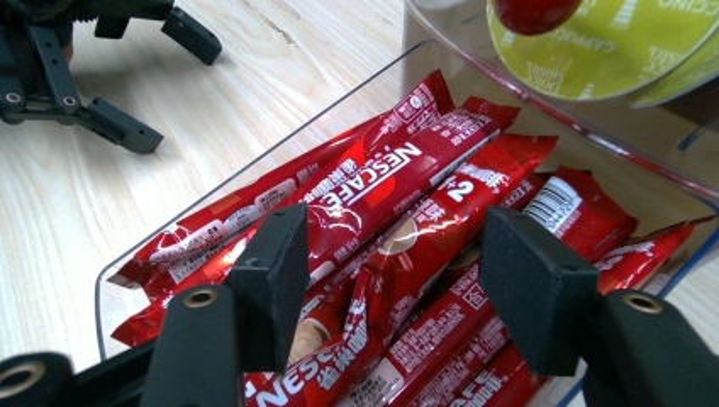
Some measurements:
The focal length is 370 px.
What depth does the camera see the glossy yellow-green capsule lid at (629, 41) at in millimeters?

That's 85 mm.

Is pixel (624, 160) or is pixel (275, 44) the farther one from the camera?

Farther: pixel (275, 44)

Please compute the straight-line distance between pixel (17, 187) and the glossy yellow-green capsule lid at (629, 41). I need it in millimeters.

That's roughly 310 mm.

In terms of depth, which comes first from the camera: pixel (209, 173) or pixel (83, 48)?

Pixel (209, 173) is closer to the camera.

Checking: how far is pixel (518, 109) from my camera right now in millimeters?

Approximately 134 mm.

In this image, which is closer: pixel (17, 187) or pixel (348, 377)?

Pretty sure it's pixel (348, 377).

Calculate the distance from pixel (209, 173) to pixel (348, 377). I need it in millimeters.

174 mm or so.

